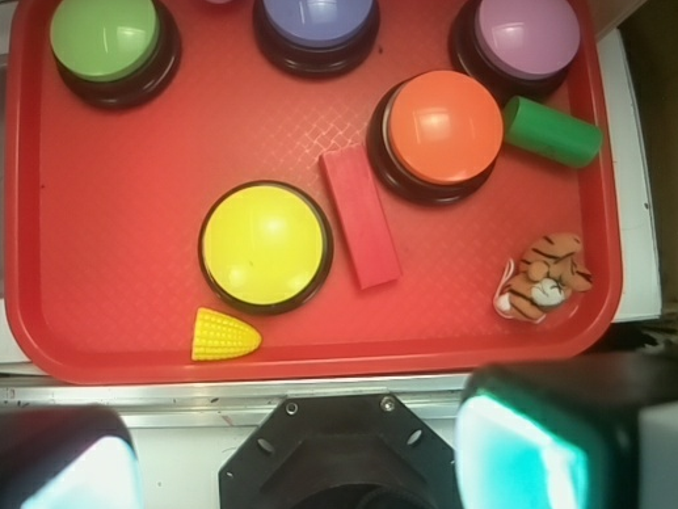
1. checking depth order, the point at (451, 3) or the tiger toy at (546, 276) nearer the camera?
tiger toy at (546, 276)
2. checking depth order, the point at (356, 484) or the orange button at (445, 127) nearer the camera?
point at (356, 484)
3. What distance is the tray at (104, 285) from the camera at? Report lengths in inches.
10.9
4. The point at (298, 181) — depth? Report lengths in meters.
0.295
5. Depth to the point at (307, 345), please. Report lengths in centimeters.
28.5
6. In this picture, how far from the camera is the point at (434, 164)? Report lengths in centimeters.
27.3
